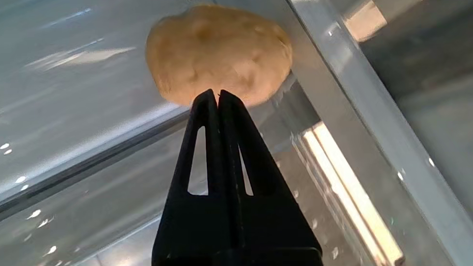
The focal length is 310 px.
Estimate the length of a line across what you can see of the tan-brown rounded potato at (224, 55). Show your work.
Real span ≈ 8.4 cm
Edge pixels: (146, 54), (291, 57)
Span in pixels = √((291 − 146)² + (57 − 54)²) = 145 px
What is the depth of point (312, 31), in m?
0.177
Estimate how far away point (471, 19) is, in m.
0.139
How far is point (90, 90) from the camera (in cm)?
21.5
